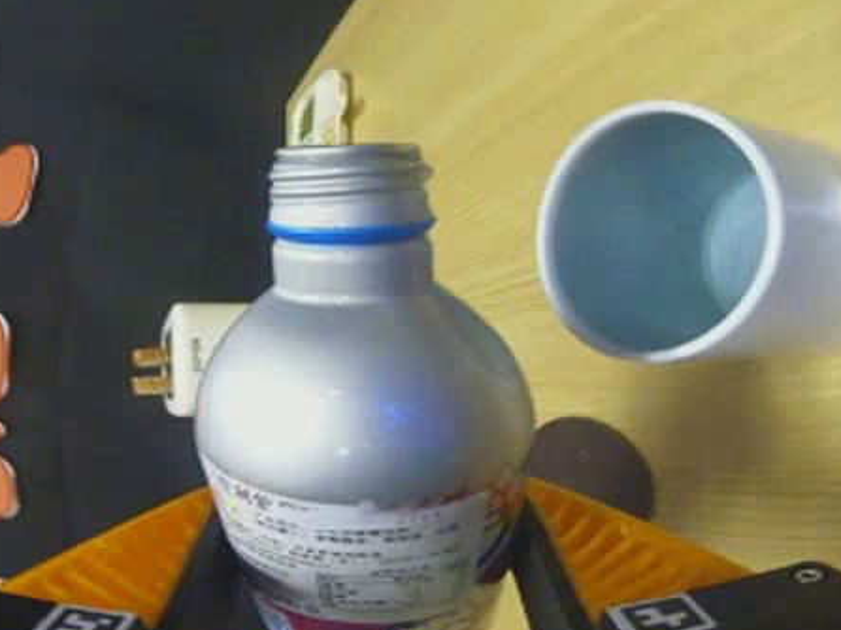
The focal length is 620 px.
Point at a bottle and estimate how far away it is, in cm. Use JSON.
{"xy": [362, 427], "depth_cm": 8.7}
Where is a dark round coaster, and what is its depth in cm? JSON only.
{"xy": [581, 455], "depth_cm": 21.1}
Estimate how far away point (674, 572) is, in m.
0.08
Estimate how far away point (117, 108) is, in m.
0.65
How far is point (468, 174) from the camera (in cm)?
29.7
